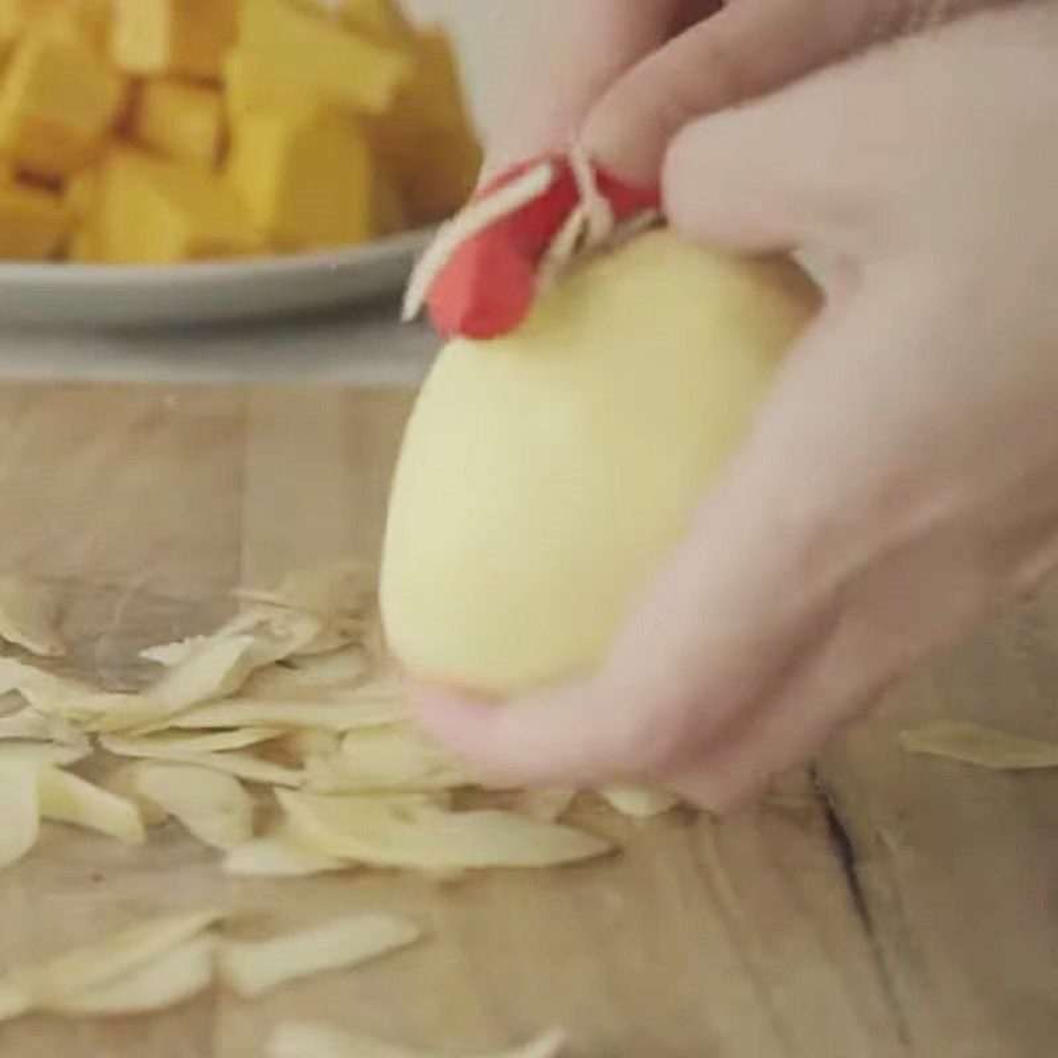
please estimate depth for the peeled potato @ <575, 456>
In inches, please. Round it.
24 in
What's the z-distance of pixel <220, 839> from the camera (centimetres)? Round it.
69 cm
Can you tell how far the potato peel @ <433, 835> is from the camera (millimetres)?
689 mm
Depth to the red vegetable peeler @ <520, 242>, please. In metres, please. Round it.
0.62 m
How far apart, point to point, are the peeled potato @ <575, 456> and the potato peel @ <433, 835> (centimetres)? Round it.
10 cm
